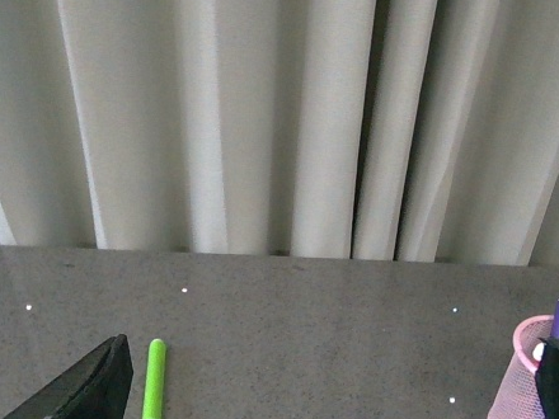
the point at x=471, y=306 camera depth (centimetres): 58.3
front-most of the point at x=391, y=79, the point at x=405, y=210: point at x=391, y=79
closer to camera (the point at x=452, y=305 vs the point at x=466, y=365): point at x=466, y=365
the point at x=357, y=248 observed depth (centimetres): 66.6
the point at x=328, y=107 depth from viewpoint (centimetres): 56.8
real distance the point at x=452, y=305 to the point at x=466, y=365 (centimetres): 10.1
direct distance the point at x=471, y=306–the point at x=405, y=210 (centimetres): 14.4
